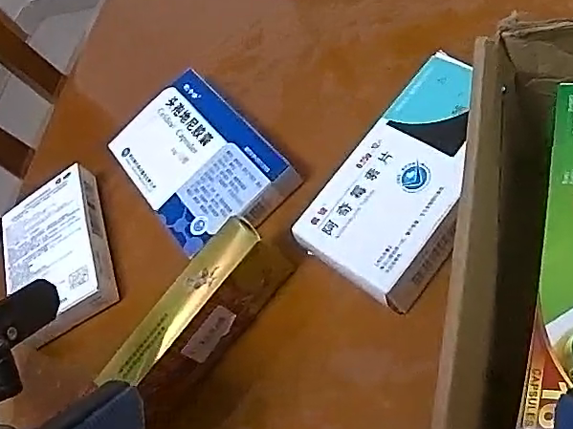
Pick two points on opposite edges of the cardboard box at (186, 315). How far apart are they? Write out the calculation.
Actual size ~ 4.1 cm
Edge pixels: (162, 295), (227, 348)
Apparent size = sqrt((227 - 162)**2 + (348 - 295)**2) = 84 px
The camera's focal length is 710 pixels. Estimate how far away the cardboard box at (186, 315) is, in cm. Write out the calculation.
Depth = focal length * actual size / apparent size = 710 * 4.1 / 84 = 34.7 cm
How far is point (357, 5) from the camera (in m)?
0.423
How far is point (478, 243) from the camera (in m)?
0.214
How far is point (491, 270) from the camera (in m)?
0.222
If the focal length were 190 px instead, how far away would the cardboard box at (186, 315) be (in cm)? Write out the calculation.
Depth = focal length * actual size / apparent size = 190 * 4.1 / 84 = 9.3 cm
